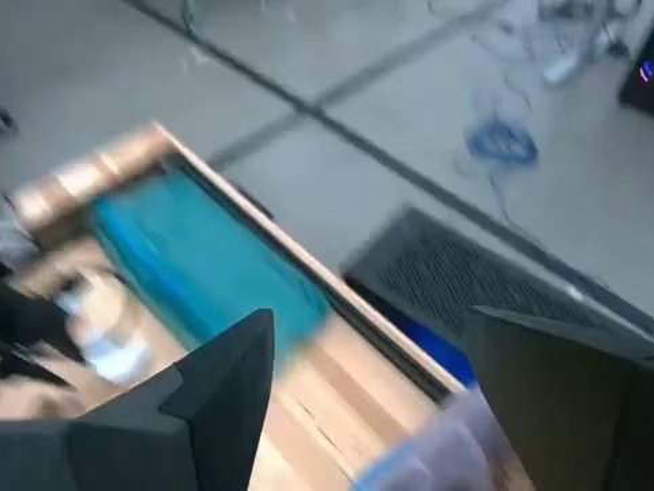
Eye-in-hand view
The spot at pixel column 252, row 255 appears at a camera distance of 699 millimetres.
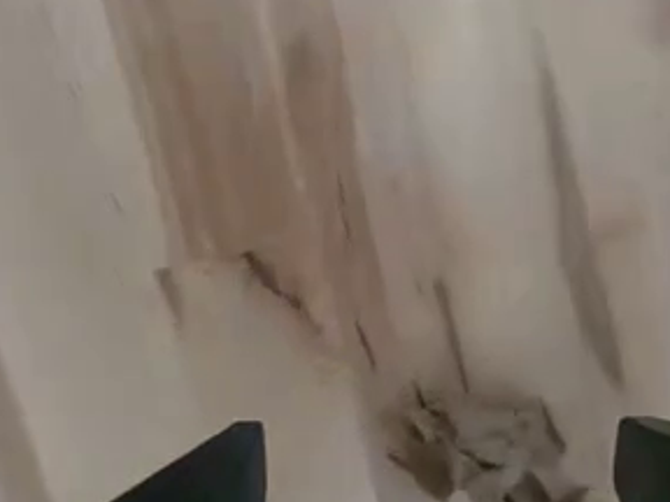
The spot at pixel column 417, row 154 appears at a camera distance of 201 millimetres.
